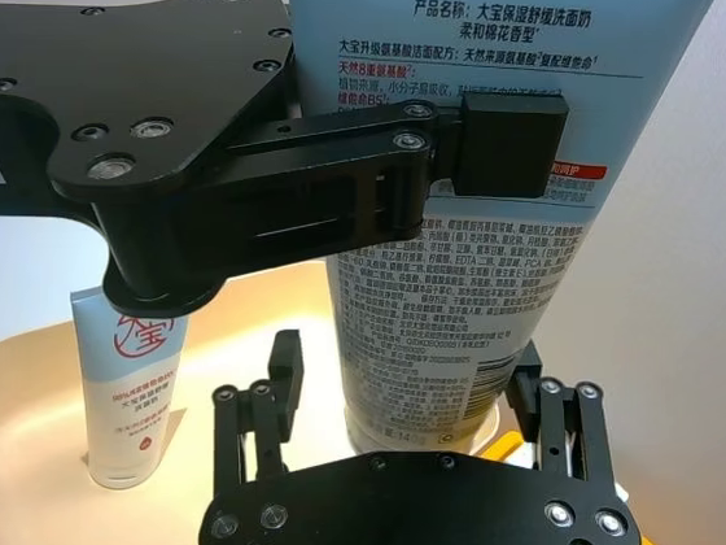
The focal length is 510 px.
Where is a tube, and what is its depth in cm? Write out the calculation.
Location: (130, 356)
Endpoints: (83, 391), (175, 381)
Size in the image = √((175 − 83)² + (391 − 381)²) = 93 px
Real size ≈ 5.5 cm
Depth = focal length × real size ÷ size in the image = 510 × 5.5 ÷ 93 = 30.2 cm
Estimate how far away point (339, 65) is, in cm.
8.5
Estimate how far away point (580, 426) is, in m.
0.139
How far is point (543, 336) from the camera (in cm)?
40.5
